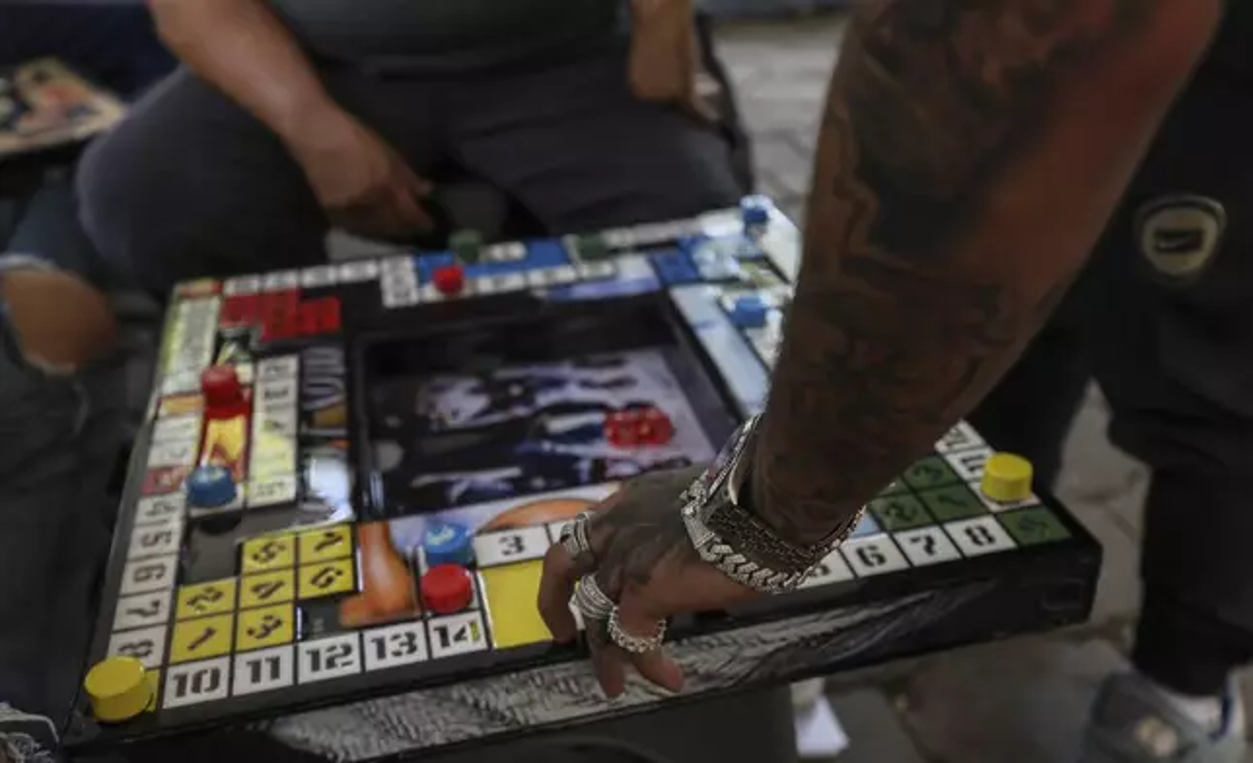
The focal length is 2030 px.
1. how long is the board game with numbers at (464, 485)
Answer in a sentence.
Along its longest axis, the board game with numbers at (464, 485) measures 0.59m.
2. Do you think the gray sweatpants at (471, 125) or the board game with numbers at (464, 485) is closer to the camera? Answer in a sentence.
Between the gray sweatpants at (471, 125) and the board game with numbers at (464, 485), the one that comes first in depth is the board game with numbers.
